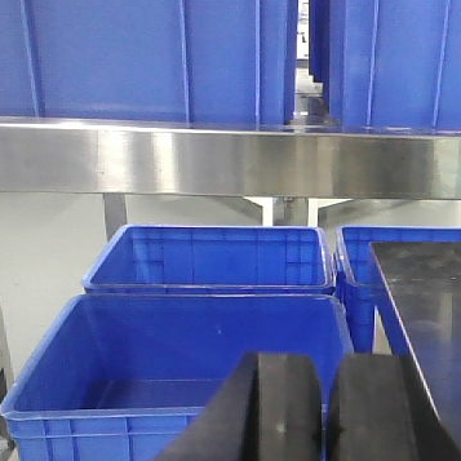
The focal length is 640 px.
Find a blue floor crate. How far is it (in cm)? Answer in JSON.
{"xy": [125, 368], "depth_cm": 106.5}
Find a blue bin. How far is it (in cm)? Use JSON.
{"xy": [119, 47], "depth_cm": 58.2}
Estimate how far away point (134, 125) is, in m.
0.569
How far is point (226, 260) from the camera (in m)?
1.348
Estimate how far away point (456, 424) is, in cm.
36.1
